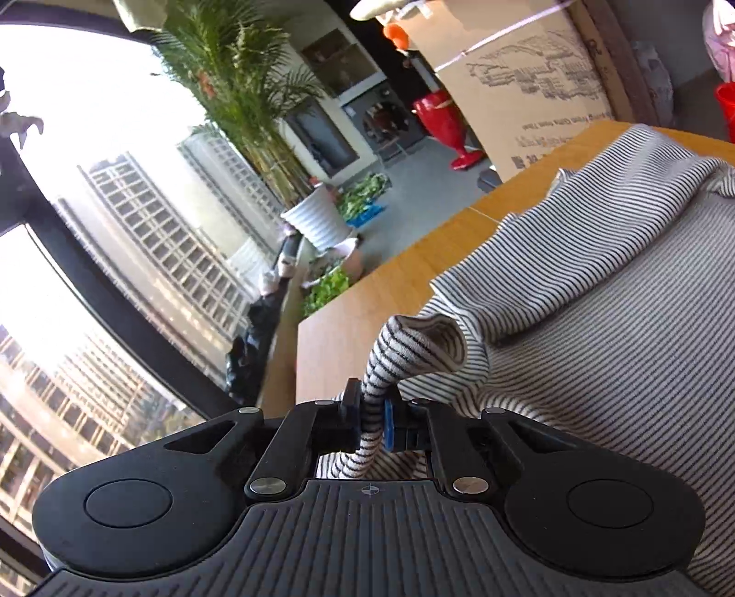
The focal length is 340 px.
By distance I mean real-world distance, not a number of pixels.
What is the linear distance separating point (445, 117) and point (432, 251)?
69.94 inches

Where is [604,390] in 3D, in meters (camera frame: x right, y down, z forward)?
(0.121, 0.045, 0.142)

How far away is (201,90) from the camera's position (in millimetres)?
1693

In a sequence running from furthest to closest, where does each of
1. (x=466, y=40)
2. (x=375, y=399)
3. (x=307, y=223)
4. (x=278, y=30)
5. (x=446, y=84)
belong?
(x=307, y=223) → (x=278, y=30) → (x=446, y=84) → (x=466, y=40) → (x=375, y=399)

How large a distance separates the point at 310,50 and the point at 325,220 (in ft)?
9.32

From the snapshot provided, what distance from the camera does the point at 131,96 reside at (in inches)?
66.20

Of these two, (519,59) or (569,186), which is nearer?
(569,186)

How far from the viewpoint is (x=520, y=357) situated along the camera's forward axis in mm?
192

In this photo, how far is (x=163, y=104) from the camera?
2.02 m

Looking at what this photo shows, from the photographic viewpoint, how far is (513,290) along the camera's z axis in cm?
22.4

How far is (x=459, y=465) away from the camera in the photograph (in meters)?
0.07

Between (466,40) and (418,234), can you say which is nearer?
(466,40)

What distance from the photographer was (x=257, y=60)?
4.879 feet

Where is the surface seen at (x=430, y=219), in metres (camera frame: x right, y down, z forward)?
(0.323, -0.437, 1.745)

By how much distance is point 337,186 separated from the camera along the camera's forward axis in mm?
3726

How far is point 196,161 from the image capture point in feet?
8.07

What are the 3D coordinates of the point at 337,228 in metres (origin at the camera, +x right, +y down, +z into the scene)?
(-0.184, -0.447, 2.019)

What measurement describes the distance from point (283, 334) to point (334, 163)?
2907 mm

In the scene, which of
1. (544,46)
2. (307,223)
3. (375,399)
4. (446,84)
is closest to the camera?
(375,399)

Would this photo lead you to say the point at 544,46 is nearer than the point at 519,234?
No

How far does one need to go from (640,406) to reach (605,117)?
72.5cm

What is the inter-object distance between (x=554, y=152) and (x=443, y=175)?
6.239 feet

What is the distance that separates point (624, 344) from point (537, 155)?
0.83 meters
